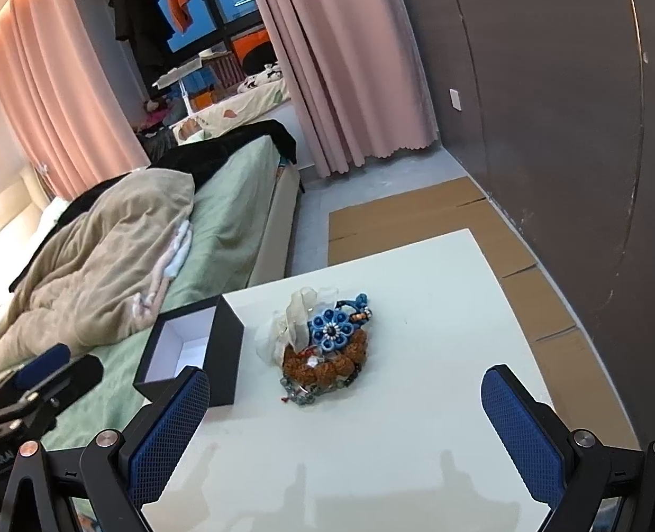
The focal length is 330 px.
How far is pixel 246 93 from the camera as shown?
159.9 cm

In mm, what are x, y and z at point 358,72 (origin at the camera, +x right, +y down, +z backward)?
(145, -962, -1410)

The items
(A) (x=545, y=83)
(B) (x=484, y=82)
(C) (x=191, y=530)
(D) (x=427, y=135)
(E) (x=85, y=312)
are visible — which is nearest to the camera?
(C) (x=191, y=530)

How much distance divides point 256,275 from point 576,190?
2.668 feet

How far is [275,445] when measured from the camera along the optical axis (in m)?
0.260

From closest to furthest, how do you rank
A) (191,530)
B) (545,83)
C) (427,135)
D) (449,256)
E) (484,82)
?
(191,530) → (449,256) → (545,83) → (484,82) → (427,135)

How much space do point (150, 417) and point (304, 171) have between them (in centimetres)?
186.0

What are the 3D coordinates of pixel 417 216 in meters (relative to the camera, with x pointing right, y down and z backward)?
(0.358, -0.202, -1.265)

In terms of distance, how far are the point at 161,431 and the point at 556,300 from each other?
0.935m

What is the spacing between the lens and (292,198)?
1.463 meters

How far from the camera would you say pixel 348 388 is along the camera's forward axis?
0.933ft

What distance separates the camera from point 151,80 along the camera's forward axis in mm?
1746

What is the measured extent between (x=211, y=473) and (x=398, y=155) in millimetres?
1858

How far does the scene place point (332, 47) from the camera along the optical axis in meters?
1.346

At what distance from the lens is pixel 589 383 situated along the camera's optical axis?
1.707 feet

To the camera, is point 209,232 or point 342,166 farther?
point 342,166

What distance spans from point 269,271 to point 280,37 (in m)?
1.173

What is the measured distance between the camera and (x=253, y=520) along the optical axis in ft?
0.672

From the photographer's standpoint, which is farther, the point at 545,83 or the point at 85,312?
the point at 545,83

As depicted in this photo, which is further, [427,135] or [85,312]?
[427,135]

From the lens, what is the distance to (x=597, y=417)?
0.455 meters

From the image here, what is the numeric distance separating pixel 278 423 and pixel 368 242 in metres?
1.006

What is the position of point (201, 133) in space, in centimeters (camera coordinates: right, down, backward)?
(-63.9, -66.9, -145.8)
